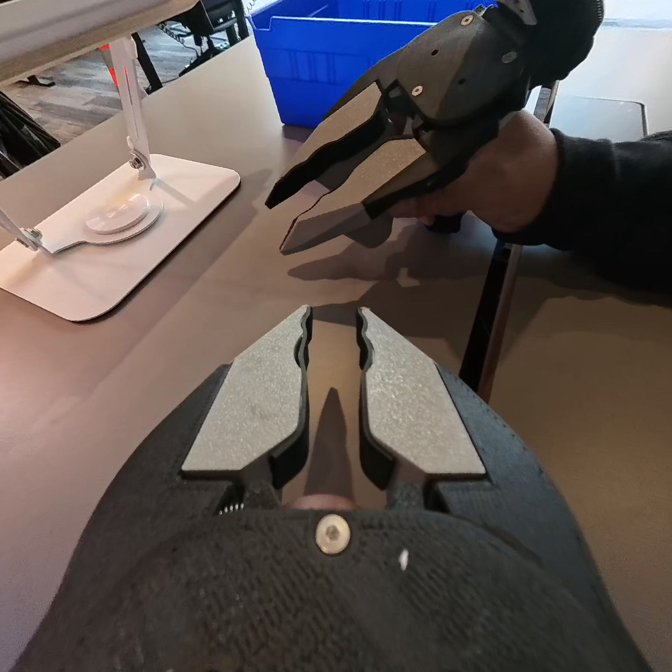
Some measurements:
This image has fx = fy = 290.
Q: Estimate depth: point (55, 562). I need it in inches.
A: 5.9 inches or so.
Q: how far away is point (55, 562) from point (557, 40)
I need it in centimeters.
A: Around 35.6 centimeters.
